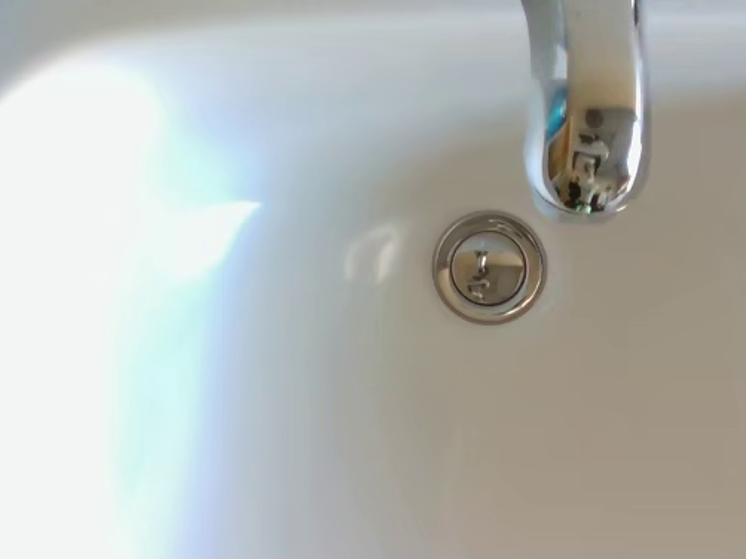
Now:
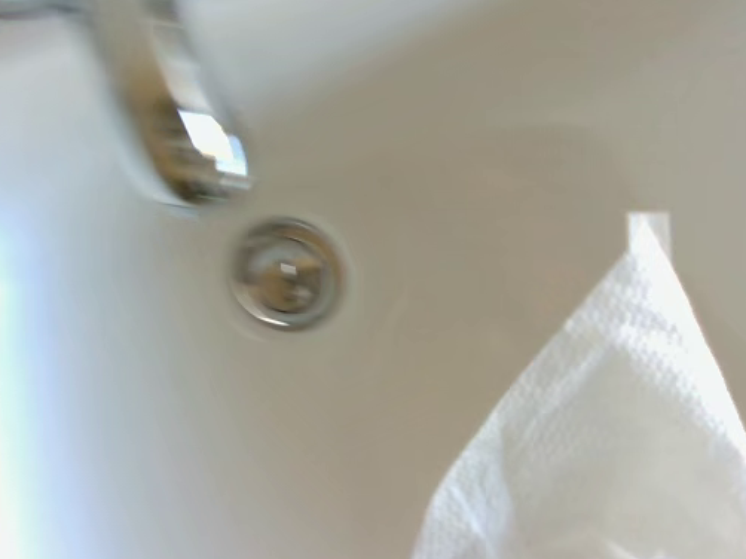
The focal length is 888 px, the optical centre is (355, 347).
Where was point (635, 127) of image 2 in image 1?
out of view
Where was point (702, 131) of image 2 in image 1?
out of view
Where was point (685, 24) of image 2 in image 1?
out of view
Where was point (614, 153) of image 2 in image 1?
out of view
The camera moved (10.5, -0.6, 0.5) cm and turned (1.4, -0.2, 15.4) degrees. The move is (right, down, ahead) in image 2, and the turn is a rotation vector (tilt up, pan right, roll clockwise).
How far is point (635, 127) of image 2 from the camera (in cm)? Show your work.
Same point in image 1: out of view, so can't triangulate
Depth ~ 43.5 cm
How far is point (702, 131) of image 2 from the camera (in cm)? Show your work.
Same point in image 1: out of view, so can't triangulate
Depth ~ 43.6 cm
